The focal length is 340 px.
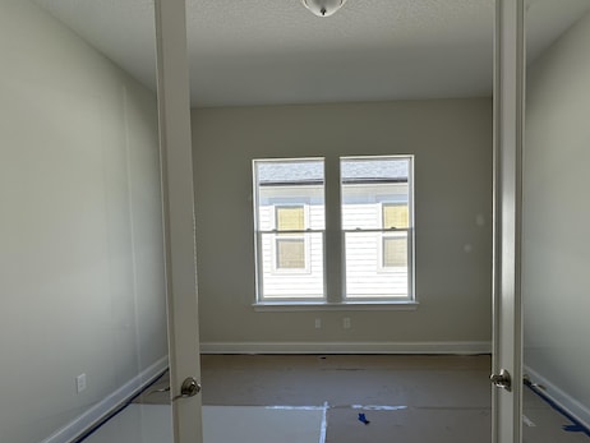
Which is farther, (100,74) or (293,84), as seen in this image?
(293,84)

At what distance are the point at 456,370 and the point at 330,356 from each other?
1.39 metres

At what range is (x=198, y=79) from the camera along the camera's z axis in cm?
352

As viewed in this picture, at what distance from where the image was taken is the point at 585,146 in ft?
4.18

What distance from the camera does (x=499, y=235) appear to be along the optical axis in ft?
3.61

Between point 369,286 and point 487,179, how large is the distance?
1.83 metres

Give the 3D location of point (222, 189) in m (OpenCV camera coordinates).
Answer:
(-0.85, -0.36, 4.30)

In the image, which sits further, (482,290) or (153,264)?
(482,290)

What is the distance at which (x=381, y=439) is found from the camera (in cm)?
218

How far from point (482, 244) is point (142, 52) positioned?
3816 millimetres

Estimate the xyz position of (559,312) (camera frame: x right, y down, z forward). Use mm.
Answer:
(1007, 344, 1182)

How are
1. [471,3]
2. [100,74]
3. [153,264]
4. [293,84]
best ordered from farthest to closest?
1. [293,84]
2. [471,3]
3. [100,74]
4. [153,264]

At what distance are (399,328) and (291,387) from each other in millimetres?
1531

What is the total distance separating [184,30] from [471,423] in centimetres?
289

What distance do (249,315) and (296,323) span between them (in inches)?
23.3

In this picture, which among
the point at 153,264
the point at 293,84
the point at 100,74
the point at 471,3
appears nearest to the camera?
the point at 153,264

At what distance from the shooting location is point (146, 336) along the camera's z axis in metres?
1.29

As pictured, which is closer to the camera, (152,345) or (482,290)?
(152,345)

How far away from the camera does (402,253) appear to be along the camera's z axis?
402cm

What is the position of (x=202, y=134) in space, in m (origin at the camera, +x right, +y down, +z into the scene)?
(-1.08, -1.02, 4.35)

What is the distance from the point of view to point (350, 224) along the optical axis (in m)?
4.10

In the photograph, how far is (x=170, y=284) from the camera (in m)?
1.08

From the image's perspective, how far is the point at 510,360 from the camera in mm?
990
